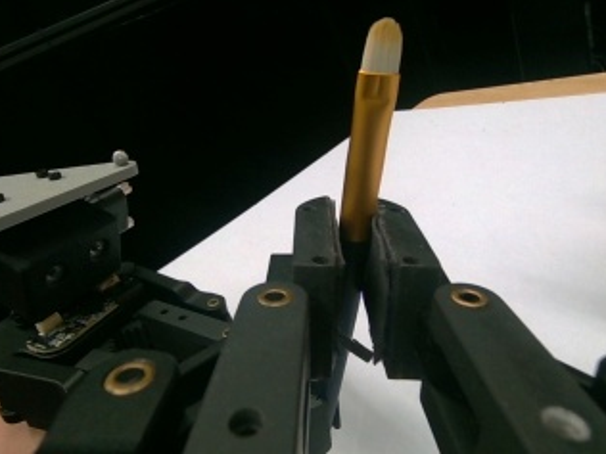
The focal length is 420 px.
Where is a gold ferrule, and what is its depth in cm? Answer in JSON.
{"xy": [376, 85], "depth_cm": 8.9}
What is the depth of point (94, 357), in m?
0.154
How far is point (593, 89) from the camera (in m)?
0.423
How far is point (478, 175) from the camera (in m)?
0.355
